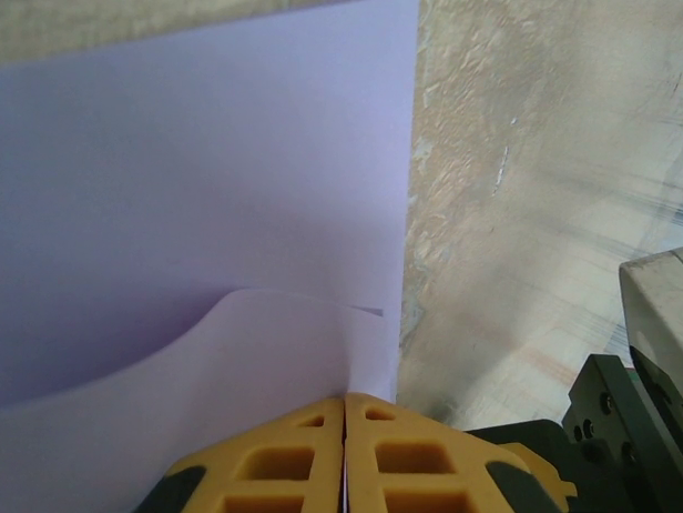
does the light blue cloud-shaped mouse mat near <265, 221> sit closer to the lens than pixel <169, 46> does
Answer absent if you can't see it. absent
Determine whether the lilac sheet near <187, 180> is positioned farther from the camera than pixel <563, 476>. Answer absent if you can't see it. no
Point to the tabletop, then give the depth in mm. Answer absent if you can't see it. <541, 159>, 124 millimeters
